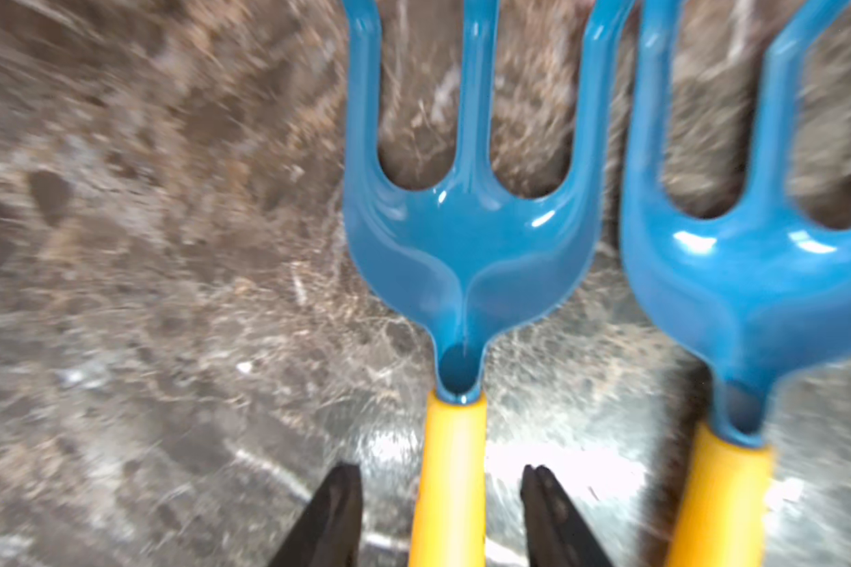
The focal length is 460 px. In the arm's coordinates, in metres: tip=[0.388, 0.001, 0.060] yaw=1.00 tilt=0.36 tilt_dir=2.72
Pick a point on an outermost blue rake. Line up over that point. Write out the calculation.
Outermost blue rake: pixel (472, 248)
Spot straight below the gripper: (449, 423)
Gap right in the image: about 0.006 m
Gap up in the image: about 0.042 m
Image right, in the arm's axes = (cos(yaw), sin(yaw)) = (cos(1.00), sin(1.00)) = (0.540, 0.841)
Image up, in the arm's axes = (-sin(yaw), cos(yaw)) = (-0.841, 0.540)
Move = gap right * image right + gap up * image up = 0.006 * (0.540, 0.841) + 0.042 * (-0.841, 0.540) = (-0.032, 0.028) m
Target = tip + move = (0.388, 0.001) + (-0.032, 0.028) = (0.356, 0.029) m
Distance to move = sqrt((-0.032)^2 + 0.028^2) = 0.043 m
Lined up before the move (within 0.02 m)? 0.043 >= 0.02, so no
